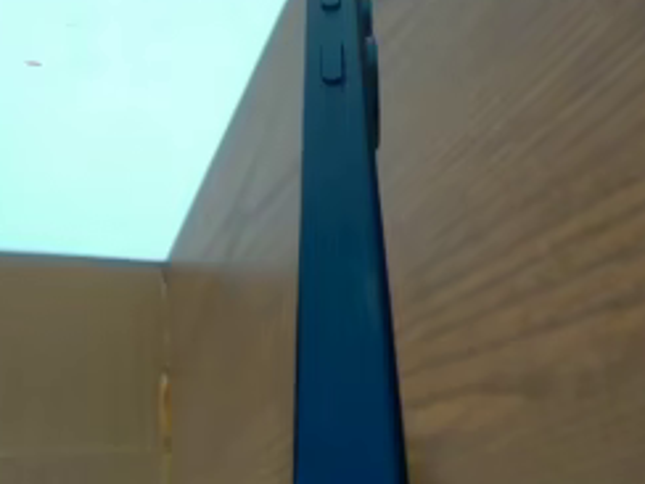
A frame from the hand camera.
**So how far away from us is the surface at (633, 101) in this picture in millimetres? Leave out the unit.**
270

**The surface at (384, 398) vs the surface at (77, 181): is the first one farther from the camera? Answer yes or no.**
No.

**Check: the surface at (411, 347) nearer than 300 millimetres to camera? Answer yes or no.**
No.

